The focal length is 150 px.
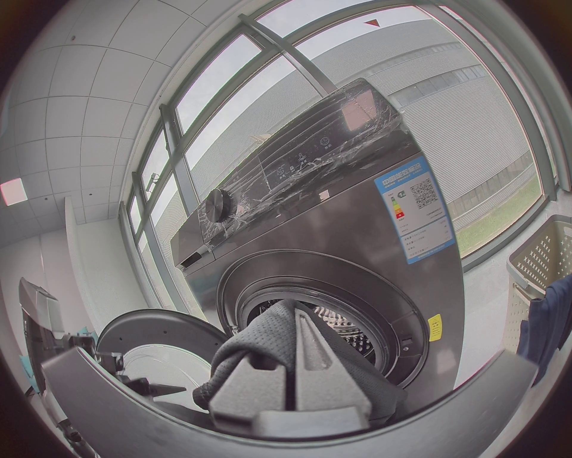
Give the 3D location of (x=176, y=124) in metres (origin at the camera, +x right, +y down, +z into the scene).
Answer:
(-1.347, -1.283, 1.416)

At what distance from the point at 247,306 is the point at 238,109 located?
1.475 meters

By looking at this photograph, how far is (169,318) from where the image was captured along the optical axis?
282 millimetres

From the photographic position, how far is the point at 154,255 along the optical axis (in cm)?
207.9

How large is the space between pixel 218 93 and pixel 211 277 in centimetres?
165.2

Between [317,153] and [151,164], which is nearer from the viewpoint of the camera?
[317,153]

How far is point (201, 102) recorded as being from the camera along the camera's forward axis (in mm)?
1227

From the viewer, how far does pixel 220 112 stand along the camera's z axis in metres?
1.184

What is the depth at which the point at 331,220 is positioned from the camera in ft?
0.615

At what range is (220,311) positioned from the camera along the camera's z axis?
355mm

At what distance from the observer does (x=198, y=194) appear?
1.436 metres

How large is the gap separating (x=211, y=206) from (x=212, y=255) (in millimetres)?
107

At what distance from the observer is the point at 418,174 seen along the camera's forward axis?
0.133 m

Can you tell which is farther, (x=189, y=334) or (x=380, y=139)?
(x=189, y=334)

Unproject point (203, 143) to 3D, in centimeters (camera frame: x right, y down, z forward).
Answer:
(-82.0, -85.1, 131.4)

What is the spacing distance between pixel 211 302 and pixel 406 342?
1.414ft

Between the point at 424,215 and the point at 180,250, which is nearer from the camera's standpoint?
the point at 424,215

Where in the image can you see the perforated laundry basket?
(536,262)
